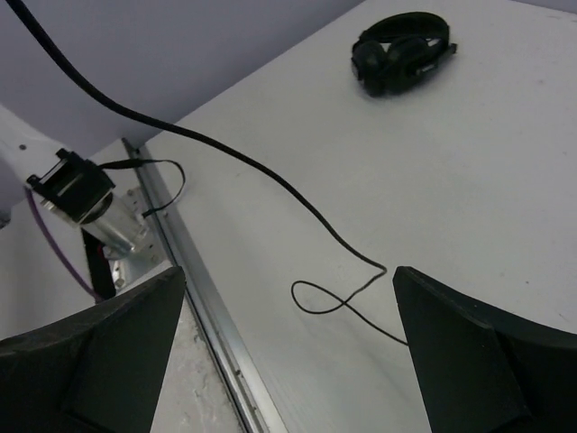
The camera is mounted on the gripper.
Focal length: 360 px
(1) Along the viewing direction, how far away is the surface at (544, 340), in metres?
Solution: The surface at (544, 340) sits about 0.070 m away.
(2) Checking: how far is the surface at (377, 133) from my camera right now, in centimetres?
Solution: The surface at (377, 133) sits about 53.8 cm away.
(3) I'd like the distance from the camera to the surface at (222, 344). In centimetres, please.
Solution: Roughly 41.6 cm from the viewpoint.
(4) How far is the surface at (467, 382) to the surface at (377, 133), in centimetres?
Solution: 48.7 cm or so.
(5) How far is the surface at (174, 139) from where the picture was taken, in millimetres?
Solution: Its depth is about 711 mm.
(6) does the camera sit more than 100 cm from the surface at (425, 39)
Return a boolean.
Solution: False
